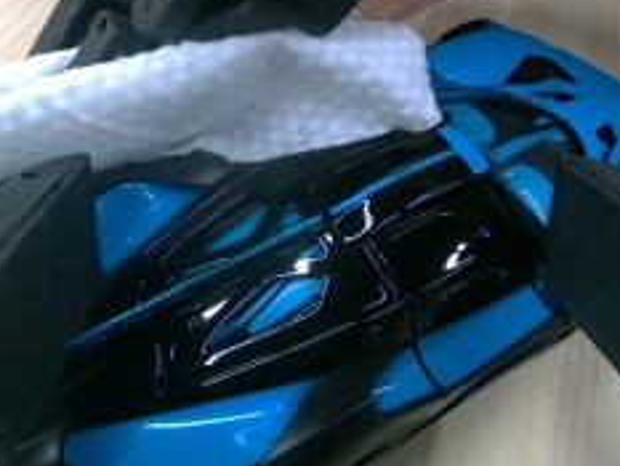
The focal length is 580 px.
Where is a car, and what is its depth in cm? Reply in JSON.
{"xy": [323, 302], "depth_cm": 9.1}
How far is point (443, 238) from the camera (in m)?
0.096
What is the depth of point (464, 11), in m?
0.179
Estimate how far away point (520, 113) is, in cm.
11.6
